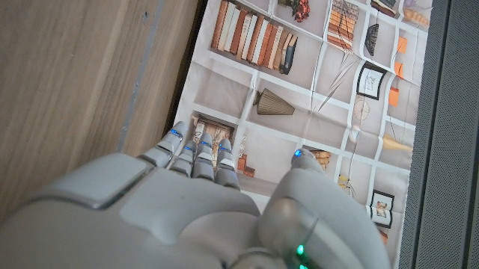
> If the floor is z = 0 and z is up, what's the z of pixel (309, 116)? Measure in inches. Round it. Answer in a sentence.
It's 16 inches up.
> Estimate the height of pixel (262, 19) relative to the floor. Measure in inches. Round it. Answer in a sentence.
Its height is 8 inches.
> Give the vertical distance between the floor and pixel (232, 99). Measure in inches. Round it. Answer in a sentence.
It's 6 inches up.
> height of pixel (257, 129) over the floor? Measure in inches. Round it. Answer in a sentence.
Its height is 10 inches.
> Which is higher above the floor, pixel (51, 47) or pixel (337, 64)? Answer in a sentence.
It's pixel (337, 64).
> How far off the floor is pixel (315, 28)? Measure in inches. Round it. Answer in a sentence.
Its height is 15 inches.
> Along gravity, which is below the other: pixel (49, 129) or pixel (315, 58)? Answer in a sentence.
Pixel (49, 129) is lower.
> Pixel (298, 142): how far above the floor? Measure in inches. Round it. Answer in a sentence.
It's 16 inches up.
